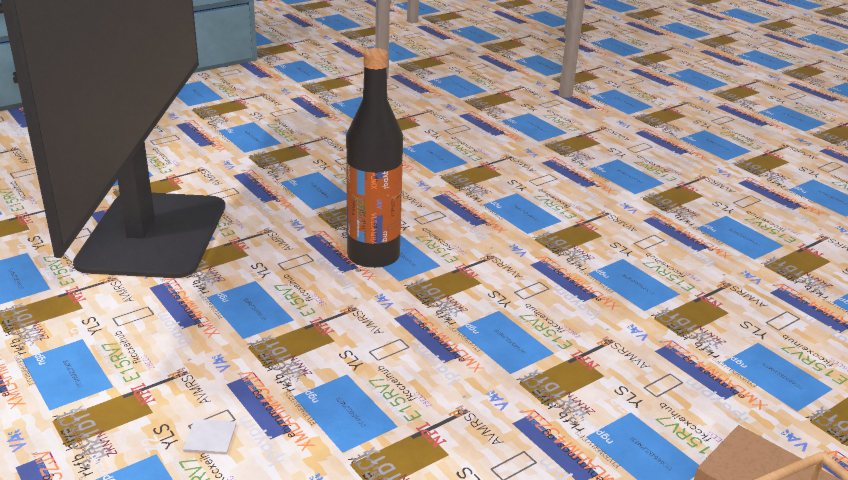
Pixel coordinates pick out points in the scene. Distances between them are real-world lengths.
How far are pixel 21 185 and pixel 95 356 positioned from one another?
1.587ft

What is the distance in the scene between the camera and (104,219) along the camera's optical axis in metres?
1.339

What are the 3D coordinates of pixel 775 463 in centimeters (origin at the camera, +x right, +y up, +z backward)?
(36.7, -23.3, -94.8)

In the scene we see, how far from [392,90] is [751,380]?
0.986 m

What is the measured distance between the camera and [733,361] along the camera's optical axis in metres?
1.124

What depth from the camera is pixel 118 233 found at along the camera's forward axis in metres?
1.307

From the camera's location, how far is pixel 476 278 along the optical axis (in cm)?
126.0

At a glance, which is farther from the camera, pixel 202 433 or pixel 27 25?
pixel 202 433

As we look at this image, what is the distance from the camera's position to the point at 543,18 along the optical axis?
7.433 ft

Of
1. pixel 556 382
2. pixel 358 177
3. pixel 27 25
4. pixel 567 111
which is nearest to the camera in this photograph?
pixel 27 25

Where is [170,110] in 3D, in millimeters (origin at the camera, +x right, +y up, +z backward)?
(-476, 243, -1706)

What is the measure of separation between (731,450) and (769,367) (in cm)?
19.5

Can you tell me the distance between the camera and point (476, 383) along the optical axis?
1.071 m

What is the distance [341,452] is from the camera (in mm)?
967

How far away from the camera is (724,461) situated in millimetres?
948

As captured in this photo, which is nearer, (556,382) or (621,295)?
(556,382)

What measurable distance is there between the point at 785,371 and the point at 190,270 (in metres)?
0.779
